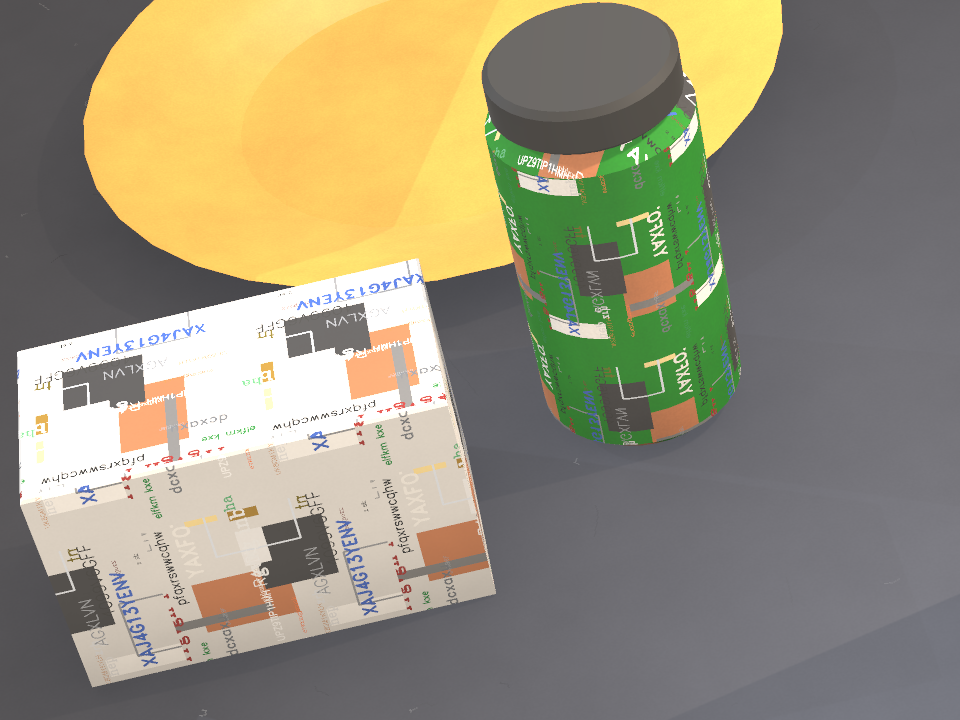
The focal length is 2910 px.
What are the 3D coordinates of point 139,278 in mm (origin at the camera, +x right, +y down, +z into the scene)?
(-116, -28, 993)

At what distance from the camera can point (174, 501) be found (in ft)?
2.643

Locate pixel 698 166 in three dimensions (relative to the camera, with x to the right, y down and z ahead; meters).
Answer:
(0.062, -0.055, 0.831)

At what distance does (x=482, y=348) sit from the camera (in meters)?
0.931

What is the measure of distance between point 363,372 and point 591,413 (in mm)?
88

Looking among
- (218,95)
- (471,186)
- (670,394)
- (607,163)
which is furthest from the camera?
(218,95)

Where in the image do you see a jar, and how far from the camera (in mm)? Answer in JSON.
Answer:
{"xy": [611, 222], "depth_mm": 819}

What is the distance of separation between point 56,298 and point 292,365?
0.196 metres

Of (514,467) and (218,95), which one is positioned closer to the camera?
(514,467)

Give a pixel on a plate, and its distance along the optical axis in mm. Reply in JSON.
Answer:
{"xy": [348, 126], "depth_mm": 1031}

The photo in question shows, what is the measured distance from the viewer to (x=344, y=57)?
1064mm

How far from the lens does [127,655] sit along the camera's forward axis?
0.840 metres

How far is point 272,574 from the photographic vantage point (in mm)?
828

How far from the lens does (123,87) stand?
1049 millimetres

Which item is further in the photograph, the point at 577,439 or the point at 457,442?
the point at 577,439

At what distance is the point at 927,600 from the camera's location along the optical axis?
31.97 inches

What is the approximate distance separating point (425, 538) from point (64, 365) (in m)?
0.116

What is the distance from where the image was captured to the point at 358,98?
1.043 meters

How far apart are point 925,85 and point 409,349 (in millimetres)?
262
